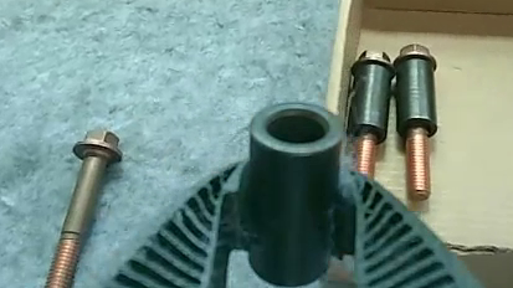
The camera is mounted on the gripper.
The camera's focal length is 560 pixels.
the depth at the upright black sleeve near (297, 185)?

~101 millimetres

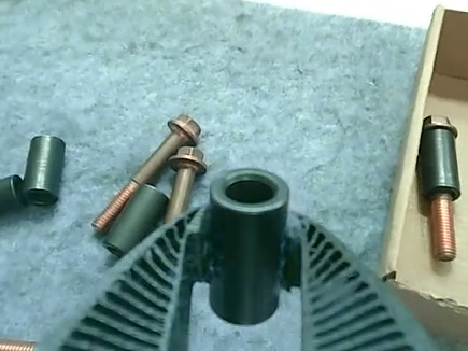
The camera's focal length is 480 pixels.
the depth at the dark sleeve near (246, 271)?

~114 millimetres

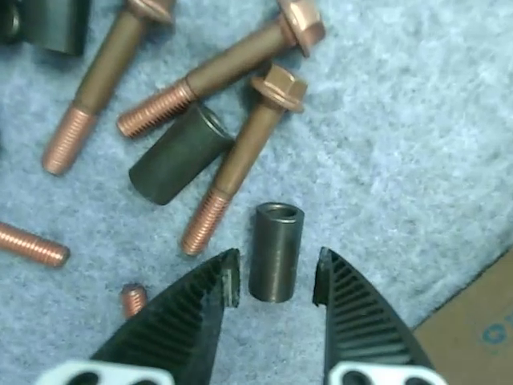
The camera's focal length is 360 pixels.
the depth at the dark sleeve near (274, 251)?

~129 millimetres

